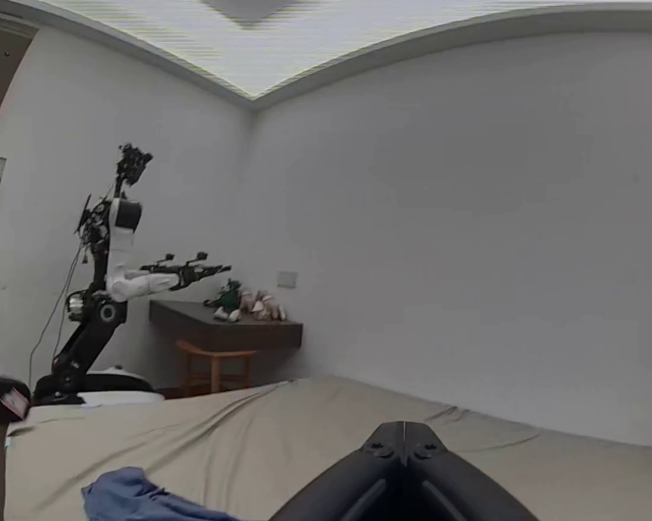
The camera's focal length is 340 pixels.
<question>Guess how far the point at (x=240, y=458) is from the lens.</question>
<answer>77.0 cm</answer>
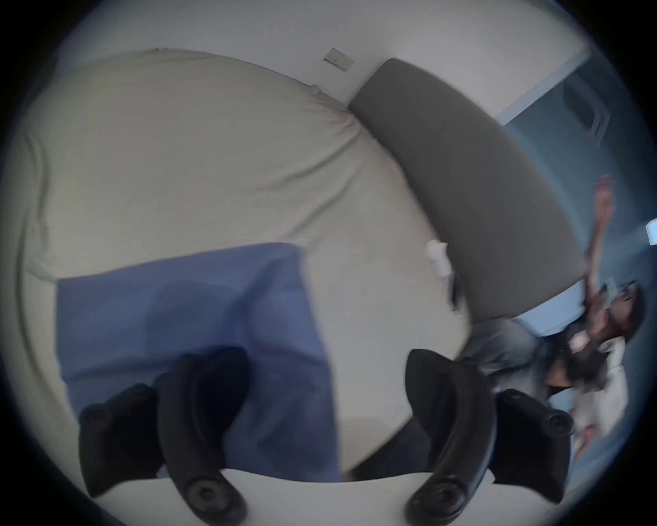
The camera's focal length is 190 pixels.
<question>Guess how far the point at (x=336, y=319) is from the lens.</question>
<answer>23.4 cm</answer>
